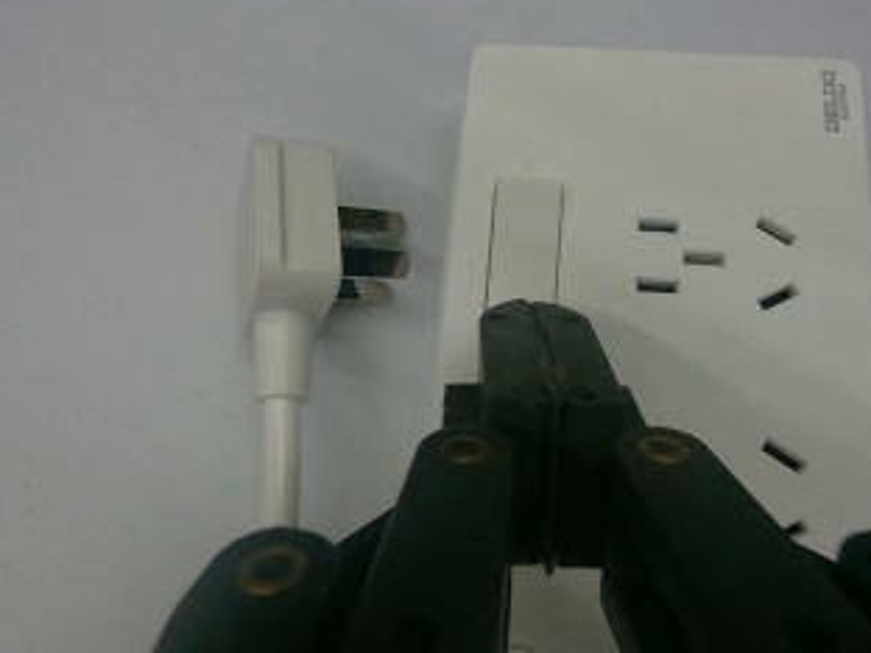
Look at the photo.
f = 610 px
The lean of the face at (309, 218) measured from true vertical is 64°.
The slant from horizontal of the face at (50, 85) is 0°.
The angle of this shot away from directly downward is 15°.
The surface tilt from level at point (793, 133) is 1°.
